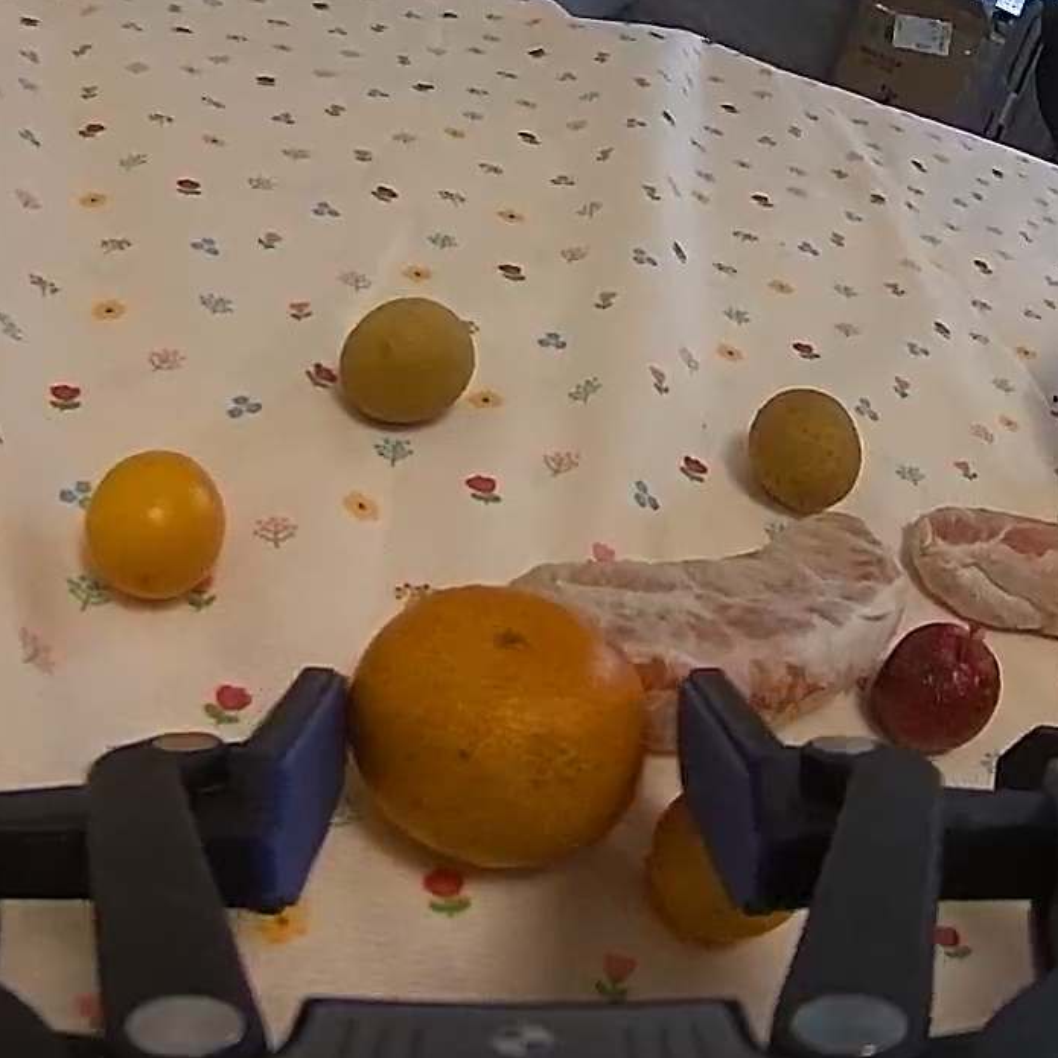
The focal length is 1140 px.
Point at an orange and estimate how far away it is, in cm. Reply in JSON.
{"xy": [500, 725], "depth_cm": 14.1}
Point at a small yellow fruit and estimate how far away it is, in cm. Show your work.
Location: (152, 525)
Endpoints: (153, 451), (153, 600)
Apparent size = 600 - 451 = 149 px
Actual size ~ 2.5 cm
Distance = focal length * actual size / apparent size = 1140 * 2.5 / 149 = 19.1 cm
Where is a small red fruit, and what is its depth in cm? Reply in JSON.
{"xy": [940, 684], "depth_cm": 19.6}
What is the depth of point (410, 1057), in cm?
5.7
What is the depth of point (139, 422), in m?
0.217
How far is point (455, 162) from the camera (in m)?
0.337
